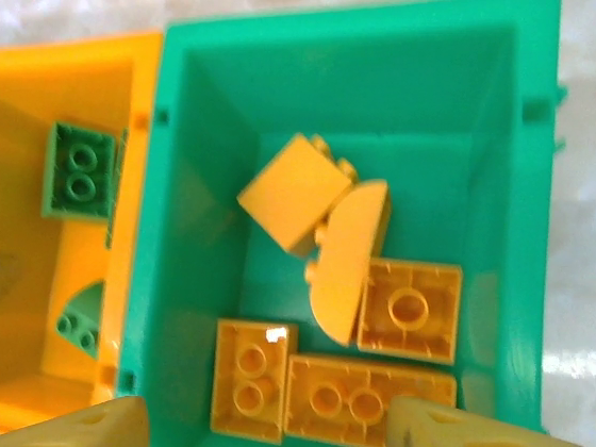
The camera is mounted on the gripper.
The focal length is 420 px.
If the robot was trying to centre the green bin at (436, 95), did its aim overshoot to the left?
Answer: yes
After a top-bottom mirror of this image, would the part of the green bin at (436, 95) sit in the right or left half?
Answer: right
